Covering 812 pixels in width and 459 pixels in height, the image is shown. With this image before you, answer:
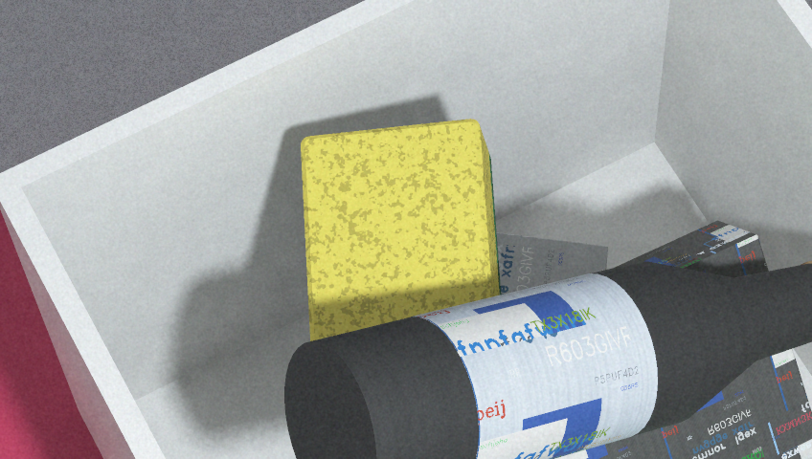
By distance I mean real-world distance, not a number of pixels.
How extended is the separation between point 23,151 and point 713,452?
123.2 cm

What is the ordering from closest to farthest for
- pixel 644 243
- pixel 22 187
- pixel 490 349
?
pixel 490 349 < pixel 22 187 < pixel 644 243

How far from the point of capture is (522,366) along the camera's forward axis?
33.36 inches

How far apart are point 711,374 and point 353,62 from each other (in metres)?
0.189

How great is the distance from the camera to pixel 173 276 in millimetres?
1039

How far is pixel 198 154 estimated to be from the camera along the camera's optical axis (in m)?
0.966

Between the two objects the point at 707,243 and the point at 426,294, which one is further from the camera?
the point at 707,243

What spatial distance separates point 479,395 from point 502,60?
0.745 feet

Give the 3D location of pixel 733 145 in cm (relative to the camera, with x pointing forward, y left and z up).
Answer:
(106.8, -13.9, 3.5)

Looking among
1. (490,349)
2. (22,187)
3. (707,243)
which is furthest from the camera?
(707,243)

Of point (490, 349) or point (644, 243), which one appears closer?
point (490, 349)

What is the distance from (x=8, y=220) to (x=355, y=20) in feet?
0.491

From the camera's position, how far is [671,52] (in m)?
1.086

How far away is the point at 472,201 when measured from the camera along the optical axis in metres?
0.932

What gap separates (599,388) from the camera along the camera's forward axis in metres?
0.862

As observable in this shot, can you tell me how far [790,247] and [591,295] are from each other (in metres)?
0.208

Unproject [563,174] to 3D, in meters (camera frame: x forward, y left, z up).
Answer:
(1.147, -0.072, 0.025)

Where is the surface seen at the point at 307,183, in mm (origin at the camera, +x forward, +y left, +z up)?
(944, 37, 17)

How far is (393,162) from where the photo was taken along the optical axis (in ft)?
3.089

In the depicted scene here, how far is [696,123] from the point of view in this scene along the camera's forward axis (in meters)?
1.099

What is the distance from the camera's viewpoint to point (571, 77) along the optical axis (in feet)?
3.512

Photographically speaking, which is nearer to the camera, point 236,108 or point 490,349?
point 490,349

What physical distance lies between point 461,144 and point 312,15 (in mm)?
1249
